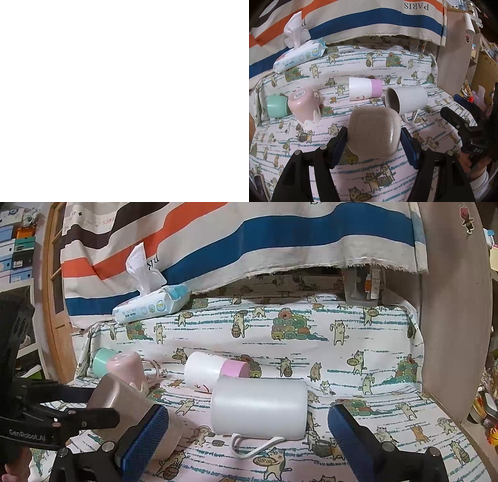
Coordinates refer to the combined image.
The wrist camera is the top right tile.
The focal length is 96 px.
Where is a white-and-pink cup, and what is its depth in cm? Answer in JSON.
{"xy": [365, 90], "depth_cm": 29.1}
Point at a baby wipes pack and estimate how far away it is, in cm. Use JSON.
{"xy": [298, 55], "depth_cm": 20.8}
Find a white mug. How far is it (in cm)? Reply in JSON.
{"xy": [406, 99], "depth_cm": 22.4}
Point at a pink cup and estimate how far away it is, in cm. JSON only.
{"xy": [303, 107], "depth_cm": 18.5}
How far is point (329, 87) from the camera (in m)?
0.327
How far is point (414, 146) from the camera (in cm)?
7.2
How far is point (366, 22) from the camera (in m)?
0.252
